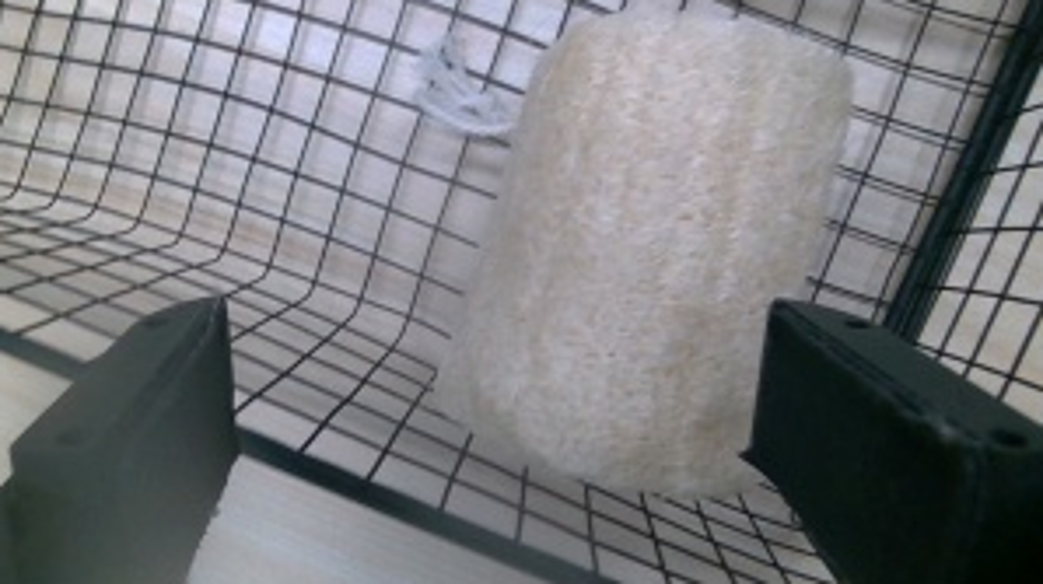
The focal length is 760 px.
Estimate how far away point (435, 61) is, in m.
0.19
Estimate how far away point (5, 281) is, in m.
0.22
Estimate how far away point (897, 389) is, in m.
0.07
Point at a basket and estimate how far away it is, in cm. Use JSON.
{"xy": [54, 113], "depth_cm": 21.4}
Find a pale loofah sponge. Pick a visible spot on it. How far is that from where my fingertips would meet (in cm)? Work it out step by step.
Where the fingertips would meet: at (486, 340), depth ≈ 11.2 cm
Pale loofah sponge: at (656, 236), depth ≈ 12.1 cm
Ahead = object depth - fingertip depth = 12.1 - 11.2 = 0.9 cm
Right of the fingertips ≈ 2.8 cm
Down from the fingertips ≈ -1.6 cm
Straight-line distance = √(ahead² + right² + down²) = √(0.9² + 2.8² + (-1.6)²) = 3.3 cm
